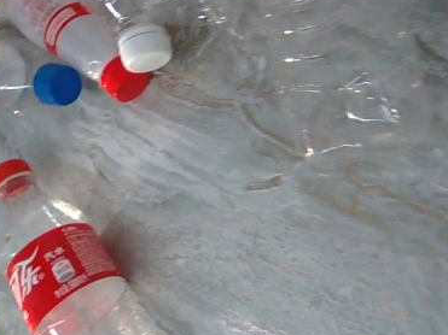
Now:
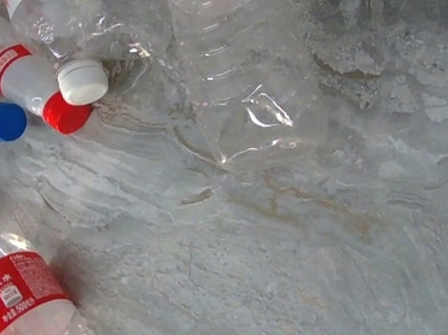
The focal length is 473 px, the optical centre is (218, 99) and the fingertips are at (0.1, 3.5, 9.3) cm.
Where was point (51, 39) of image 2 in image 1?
out of view
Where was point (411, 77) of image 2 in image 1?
out of view
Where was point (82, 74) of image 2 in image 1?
[145, 40]
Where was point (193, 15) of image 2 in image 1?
out of view
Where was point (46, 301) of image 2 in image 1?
[99, 279]
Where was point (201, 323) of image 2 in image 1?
[262, 318]
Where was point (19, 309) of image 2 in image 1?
[72, 285]
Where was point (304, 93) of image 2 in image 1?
[401, 79]
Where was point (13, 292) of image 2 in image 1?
[66, 266]
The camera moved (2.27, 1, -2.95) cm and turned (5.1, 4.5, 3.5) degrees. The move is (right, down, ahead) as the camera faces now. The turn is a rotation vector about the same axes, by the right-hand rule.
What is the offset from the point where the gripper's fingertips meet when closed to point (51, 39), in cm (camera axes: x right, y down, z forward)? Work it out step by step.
In image 1: out of view, so can't triangulate
Depth by eye ≈ 32.2 cm
Right of the camera = (x − centre x) × depth ÷ focal length = (51 − 218) × 32.2 ÷ 473 = -11.4 cm
Down from the camera = (y − centre y) × depth ÷ focal length = (39 − 99) × 32.2 ÷ 473 = -4.1 cm
From the fingertips = (right, down, depth) − fingertips = (-11.4, -4.1, 32.2) − (0.1, 3.5, 9.3) = (-11.5, -7.6, 22.9) cm
Would the fingertips close on that exact spot? no
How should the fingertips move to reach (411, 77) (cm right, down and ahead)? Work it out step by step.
In image 1: out of view, so can't triangulate
Depth by eye ≈ 24.3 cm
Right of the camera = (x − centre x) × depth ÷ focal length = (411 − 218) × 24.3 ÷ 473 = 9.9 cm
Down from the camera = (y − centre y) × depth ÷ focal length = (77 − 99) × 24.3 ÷ 473 = -1.1 cm
From the fingertips = (right, down, depth) − fingertips = (9.9, -1.1, 24.3) − (0.1, 3.5, 9.3) = (9.8, -4.6, 15.0) cm
Would the fingertips close on that exact spot? no
